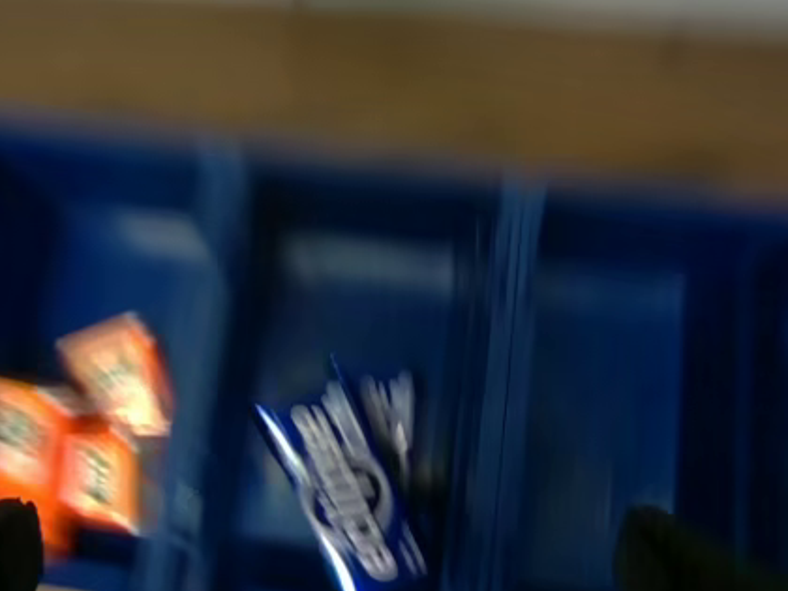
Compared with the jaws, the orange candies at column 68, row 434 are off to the left.
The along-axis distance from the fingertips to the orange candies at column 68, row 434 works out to 0.112 m.
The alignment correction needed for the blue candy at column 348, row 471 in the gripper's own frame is 0.003 m to the right and 0.077 m down.
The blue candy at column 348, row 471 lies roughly 0.120 m from the fingertips.
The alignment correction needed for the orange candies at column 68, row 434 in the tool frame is 0.105 m to the left and 0.078 m down.
